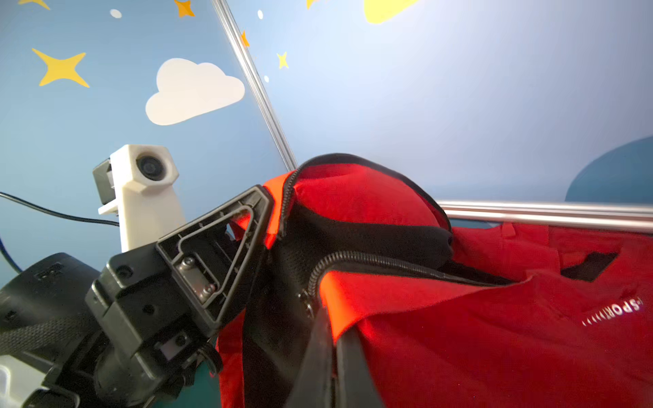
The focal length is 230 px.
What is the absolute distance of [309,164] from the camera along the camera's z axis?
16.5cm

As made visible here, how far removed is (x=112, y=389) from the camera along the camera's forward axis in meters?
0.161

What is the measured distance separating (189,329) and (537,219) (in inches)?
21.82

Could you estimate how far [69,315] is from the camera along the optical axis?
0.157 meters

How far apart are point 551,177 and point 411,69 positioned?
334 mm

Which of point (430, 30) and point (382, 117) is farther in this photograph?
point (382, 117)

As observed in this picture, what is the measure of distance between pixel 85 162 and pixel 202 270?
2.174ft

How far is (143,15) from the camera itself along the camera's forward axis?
24.95 inches

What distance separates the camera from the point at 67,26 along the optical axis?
0.537 metres

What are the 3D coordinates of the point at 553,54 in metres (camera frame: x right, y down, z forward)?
(0.349, -0.192, 0.352)

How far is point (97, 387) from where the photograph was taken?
16.3cm

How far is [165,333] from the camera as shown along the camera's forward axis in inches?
5.15

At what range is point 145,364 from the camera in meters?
0.120

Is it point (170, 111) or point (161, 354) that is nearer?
point (161, 354)

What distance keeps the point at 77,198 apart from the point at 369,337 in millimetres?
774

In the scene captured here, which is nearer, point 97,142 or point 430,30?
point 430,30

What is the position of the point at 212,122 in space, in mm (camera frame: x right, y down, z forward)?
(-385, -201, 755)
